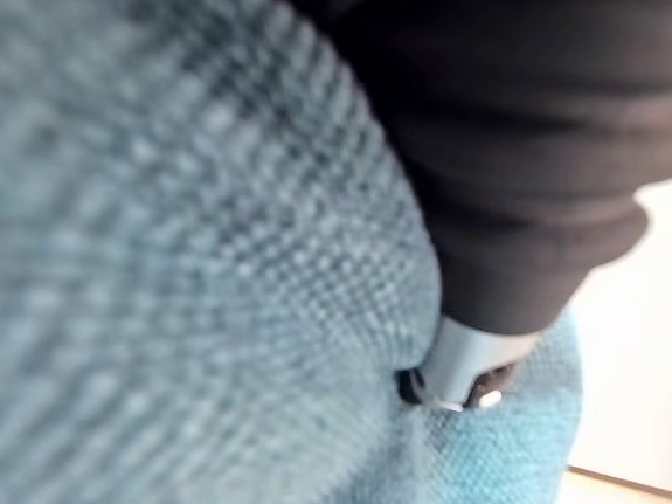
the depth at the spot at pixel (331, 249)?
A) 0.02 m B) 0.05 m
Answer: B) 0.05 m
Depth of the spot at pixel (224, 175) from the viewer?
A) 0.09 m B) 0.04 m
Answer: B) 0.04 m
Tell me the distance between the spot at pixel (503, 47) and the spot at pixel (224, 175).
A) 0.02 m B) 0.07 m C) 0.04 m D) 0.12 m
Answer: C) 0.04 m
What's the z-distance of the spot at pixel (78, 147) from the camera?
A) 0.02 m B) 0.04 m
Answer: B) 0.04 m
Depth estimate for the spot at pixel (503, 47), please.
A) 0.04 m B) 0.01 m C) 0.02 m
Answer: A) 0.04 m
